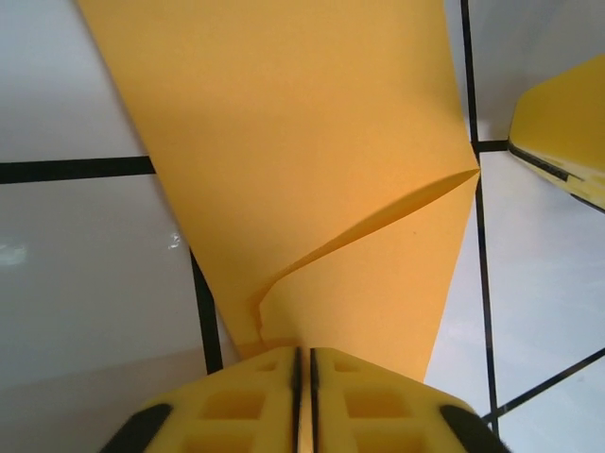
Input: Can you see the paper?
Output: yes
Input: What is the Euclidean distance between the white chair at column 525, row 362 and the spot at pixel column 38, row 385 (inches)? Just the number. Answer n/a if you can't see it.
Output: n/a
